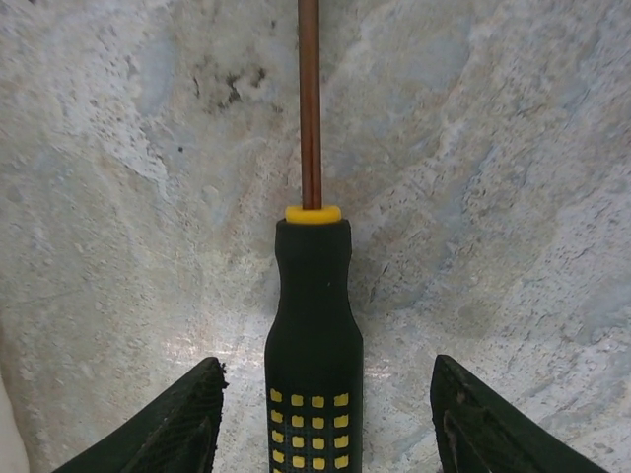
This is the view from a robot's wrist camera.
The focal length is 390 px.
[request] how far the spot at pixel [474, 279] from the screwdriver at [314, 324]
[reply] Approximately 4.6 cm
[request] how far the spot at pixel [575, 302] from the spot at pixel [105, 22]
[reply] Approximately 14.6 cm
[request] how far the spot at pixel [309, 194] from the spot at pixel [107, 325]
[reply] Approximately 8.1 cm
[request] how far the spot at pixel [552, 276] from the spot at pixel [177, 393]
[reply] Approximately 9.5 cm
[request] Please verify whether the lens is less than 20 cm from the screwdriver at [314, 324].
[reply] Yes
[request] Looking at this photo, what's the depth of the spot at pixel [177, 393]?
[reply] Approximately 7.3 cm
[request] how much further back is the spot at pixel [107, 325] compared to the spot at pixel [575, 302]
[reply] Approximately 2.1 cm
